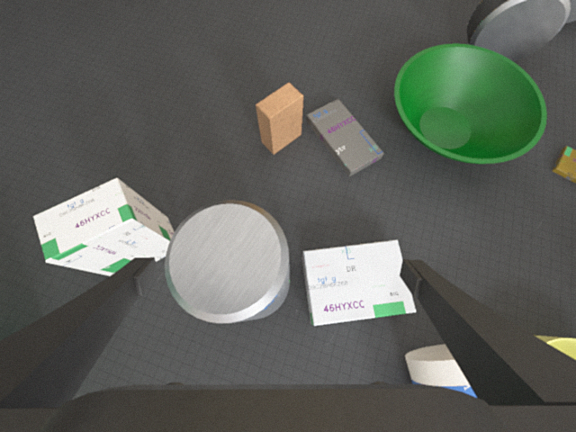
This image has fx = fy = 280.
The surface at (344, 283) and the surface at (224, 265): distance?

approx. 12 cm

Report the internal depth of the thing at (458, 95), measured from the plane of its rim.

approx. 4 cm

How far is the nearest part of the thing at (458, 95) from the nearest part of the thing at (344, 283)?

approx. 9 cm

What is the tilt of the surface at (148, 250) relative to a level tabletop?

approx. 90°

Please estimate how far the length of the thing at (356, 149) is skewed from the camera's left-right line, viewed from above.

approx. 58°

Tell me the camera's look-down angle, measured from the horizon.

approx. 71°

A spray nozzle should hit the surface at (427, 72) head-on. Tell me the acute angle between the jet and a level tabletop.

approx. 41°

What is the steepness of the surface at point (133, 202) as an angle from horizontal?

approx. 90°

